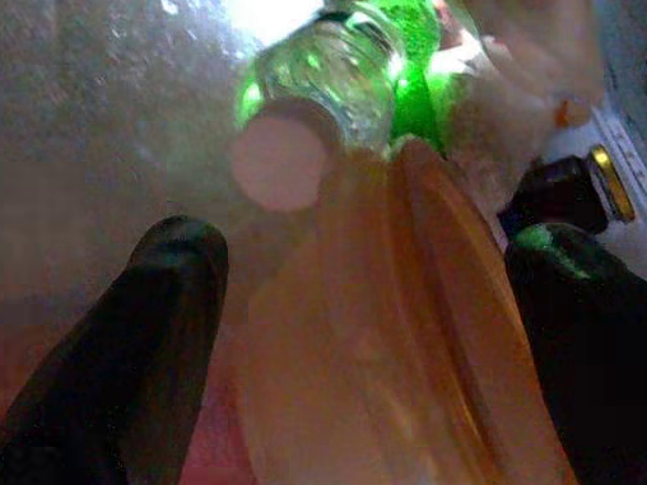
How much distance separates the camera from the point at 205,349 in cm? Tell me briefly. The camera sees the point at 205,349 at a depth of 8.9 centimetres.
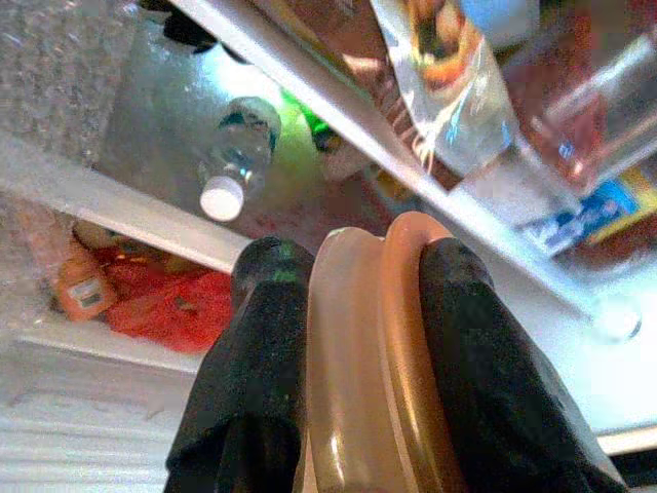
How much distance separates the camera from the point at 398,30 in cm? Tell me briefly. The camera sees the point at 398,30 at a depth of 16.0 centimetres.
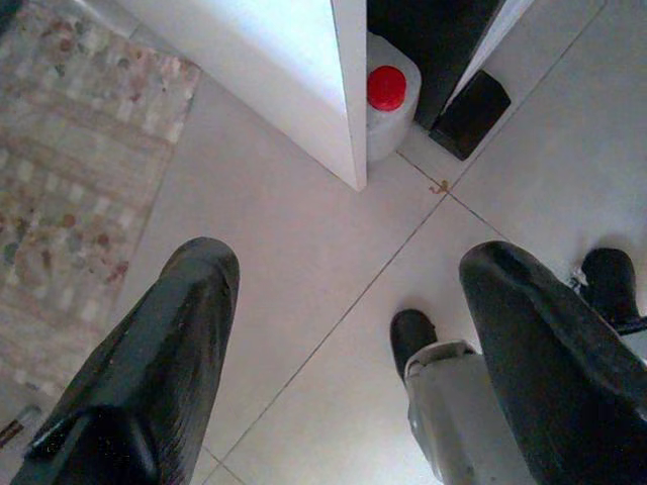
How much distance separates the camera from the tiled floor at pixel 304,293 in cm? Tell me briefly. The camera sees the tiled floor at pixel 304,293 at a depth of 65.2 centimetres.
